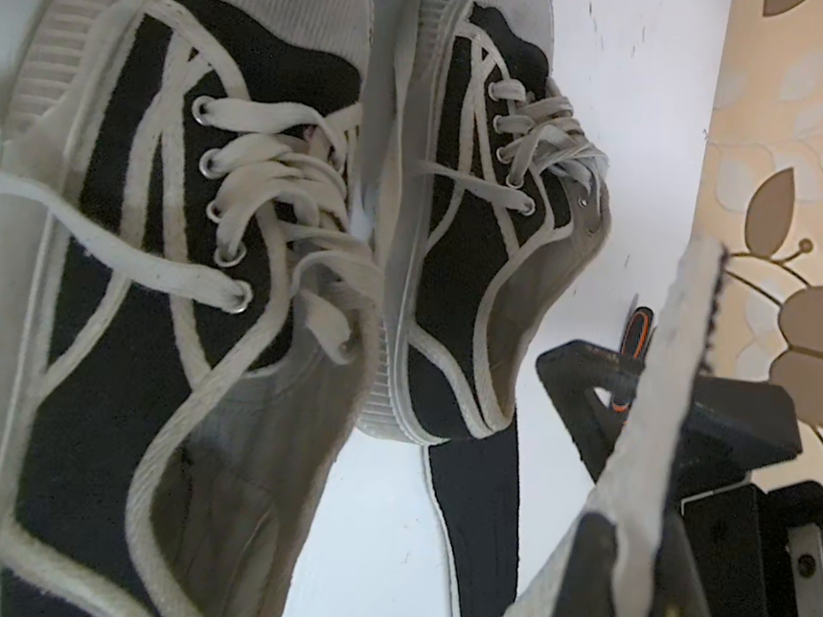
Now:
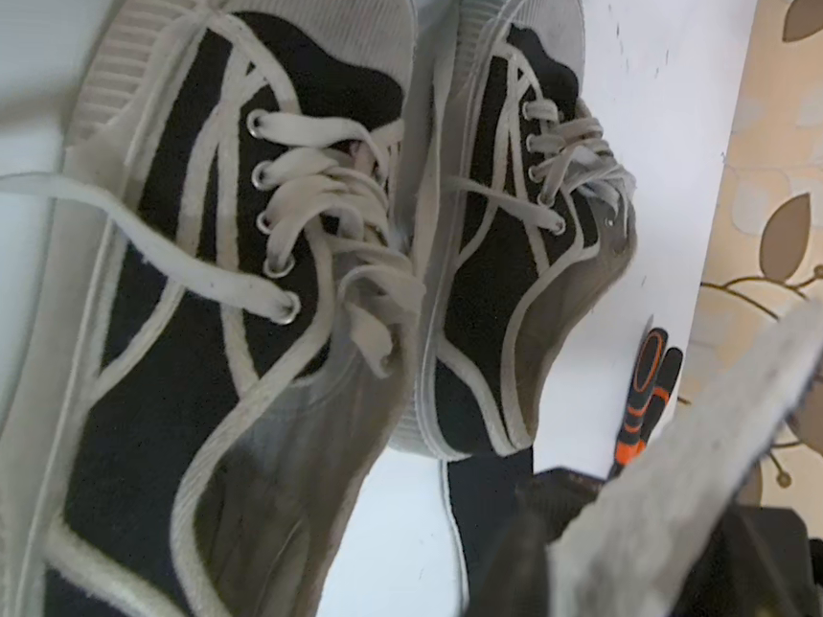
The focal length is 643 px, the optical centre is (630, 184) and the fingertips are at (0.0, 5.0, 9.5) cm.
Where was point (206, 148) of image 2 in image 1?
[148, 137]
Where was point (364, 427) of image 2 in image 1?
[330, 414]
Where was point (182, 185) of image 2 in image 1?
[124, 175]
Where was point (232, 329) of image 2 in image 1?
[182, 320]
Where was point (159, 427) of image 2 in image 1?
[109, 422]
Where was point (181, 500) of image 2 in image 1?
[135, 494]
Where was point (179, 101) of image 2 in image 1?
[118, 89]
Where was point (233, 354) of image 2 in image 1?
[184, 345]
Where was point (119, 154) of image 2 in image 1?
[57, 146]
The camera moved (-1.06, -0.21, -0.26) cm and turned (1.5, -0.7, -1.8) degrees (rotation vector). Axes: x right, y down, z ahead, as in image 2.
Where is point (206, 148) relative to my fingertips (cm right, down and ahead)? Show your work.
Same point in image 1: (148, 137)
Lens distortion: small
Without the rotation = (148, 137) rotated by (-1.5, 0.7, 1.8) degrees = (162, 139)
Shift in x = 162 - 206 = -44 px
Pixels from centre = 162 - 630 = -468 px
Depth = (focal length * move right - pixels from centre * move ahead) / shift = (643 * (-1.06) - (-468) * (-0.26)) / (-44) = (-681.58 - 121.68) / (-44) = -803.26 / (-44) = 18.3 cm
Right of the camera = (x - centre x) * depth / focal length = (206 - 630) * 18.3 / 643 = -12.1 cm
Down from the camera = (y - centre y) * depth / focal length = (148 - 184) * 18.3 / 643 = -1.0 cm
Offset = (right, down, depth) - fingertips = (-12.1, -1.0, 18.3) - (0.0, 5.0, 9.5) = (-12.1, -6.0, 8.8) cm
Between the fingers? no
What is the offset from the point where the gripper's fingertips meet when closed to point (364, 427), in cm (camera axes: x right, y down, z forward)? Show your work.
Same point in image 1: (330, 414)
Lens distortion: small
Without the rotation = (330, 414) rotated by (-1.5, 0.7, 1.8) degrees = (329, 422)
Shift in x = 329 - 364 = -35 px
Pixels from centre = 329 - 630 = -301 px
Depth = (focal length * move right - pixels from centre * move ahead) / shift = (643 * (-1.06) - (-301) * (-0.26)) / (-35) = (-681.58 - 78.26) / (-35) = -759.84 / (-35) = 21.7 cm
Right of the camera ≈ -9.0 cm
Down from the camera ≈ 7.7 cm
Offset = (right, down, depth) - fingertips = (-9.0, 7.7, 21.7) - (0.0, 5.0, 9.5) = (-9.0, 2.7, 12.2) cm
Between the fingers? no
